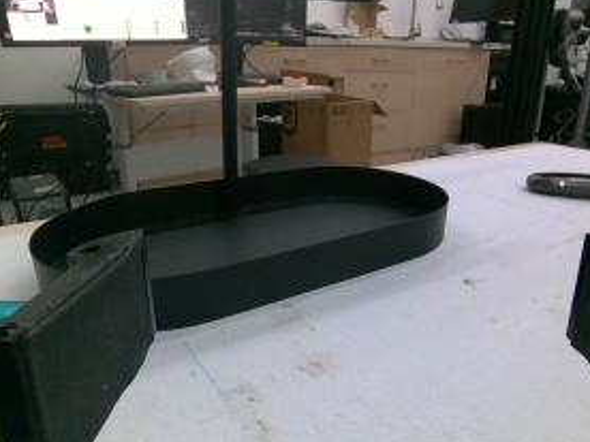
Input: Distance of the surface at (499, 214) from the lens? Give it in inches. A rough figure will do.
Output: 16 in
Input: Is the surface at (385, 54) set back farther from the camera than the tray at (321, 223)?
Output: yep
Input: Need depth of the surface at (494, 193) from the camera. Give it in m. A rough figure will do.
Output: 0.47 m
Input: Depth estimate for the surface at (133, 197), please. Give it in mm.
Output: 358 mm
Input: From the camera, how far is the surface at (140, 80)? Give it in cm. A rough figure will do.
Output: 177 cm
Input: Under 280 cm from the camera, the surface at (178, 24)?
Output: yep
